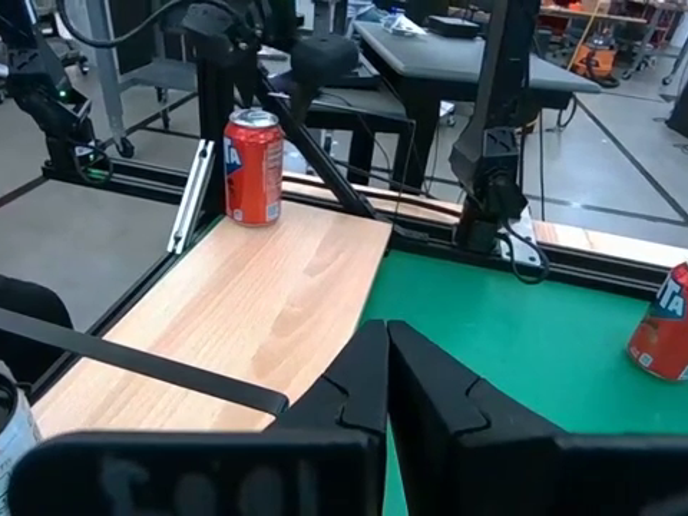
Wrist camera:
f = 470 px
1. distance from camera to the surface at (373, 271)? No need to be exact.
20 inches
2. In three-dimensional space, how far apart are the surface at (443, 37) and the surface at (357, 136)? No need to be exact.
19 inches
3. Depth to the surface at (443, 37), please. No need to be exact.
51 inches
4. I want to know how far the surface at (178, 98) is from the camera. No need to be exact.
140 inches
